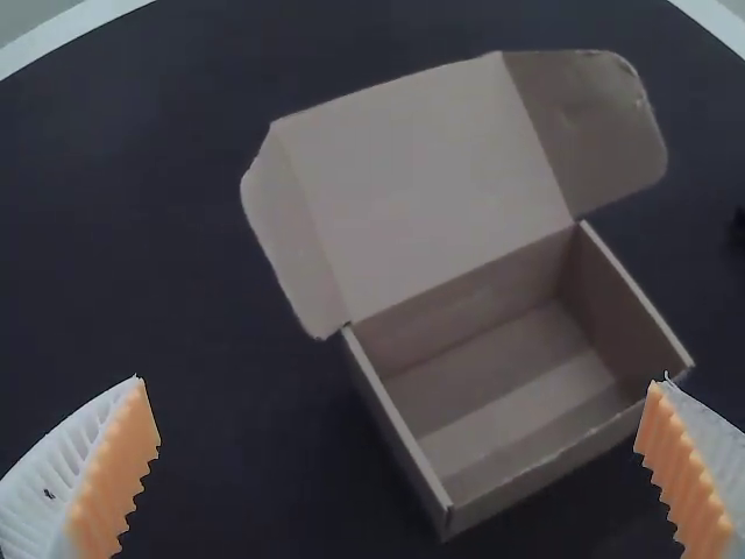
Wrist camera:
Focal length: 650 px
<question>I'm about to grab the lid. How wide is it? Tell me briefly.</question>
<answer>12.4 cm wide.</answer>
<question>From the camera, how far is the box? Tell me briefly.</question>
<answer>I'd estimate 37.9 cm.</answer>
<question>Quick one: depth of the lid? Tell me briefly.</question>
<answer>Roughly 37.5 cm from the viewpoint.</answer>
